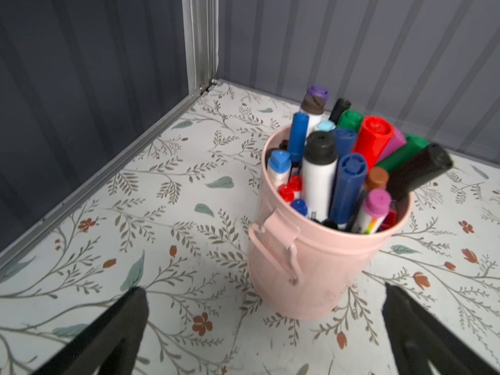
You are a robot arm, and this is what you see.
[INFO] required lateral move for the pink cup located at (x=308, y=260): right
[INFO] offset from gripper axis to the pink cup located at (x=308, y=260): right by 26 mm, then down by 23 mm
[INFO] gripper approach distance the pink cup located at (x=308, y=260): 38 mm
